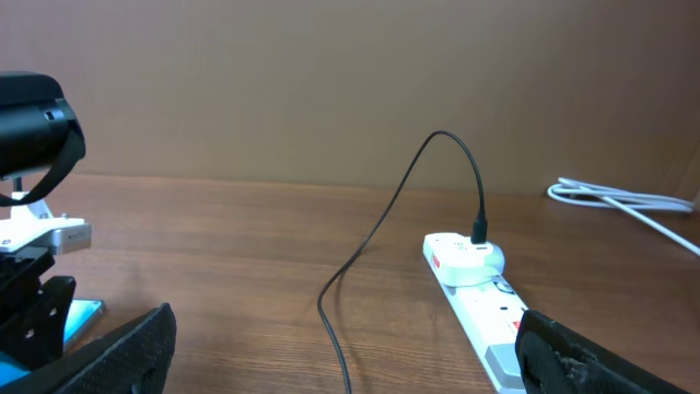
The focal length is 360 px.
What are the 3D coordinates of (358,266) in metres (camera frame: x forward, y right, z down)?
(0.428, 0.014, 0.084)

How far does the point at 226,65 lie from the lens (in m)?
0.57

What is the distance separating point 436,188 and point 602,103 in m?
0.29

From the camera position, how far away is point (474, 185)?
635 millimetres

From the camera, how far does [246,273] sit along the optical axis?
0.41 meters

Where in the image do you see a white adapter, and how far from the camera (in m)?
(465, 257), 0.351 m

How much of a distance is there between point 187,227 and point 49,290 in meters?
0.24

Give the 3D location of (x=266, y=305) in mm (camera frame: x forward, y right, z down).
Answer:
(364, -82, 113)

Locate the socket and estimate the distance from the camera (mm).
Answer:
(493,317), 320 mm

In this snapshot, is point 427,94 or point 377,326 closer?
point 377,326

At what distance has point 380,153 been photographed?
621 millimetres

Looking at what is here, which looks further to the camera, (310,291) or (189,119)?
(189,119)

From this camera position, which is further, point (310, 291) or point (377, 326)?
point (310, 291)

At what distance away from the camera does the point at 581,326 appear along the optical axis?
347 mm

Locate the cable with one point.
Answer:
(378,223)

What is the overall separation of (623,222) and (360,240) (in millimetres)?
413

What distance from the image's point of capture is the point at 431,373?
0.970 feet

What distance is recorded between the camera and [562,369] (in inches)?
2.97

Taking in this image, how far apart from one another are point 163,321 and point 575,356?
9.4cm

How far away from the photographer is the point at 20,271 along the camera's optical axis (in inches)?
9.21
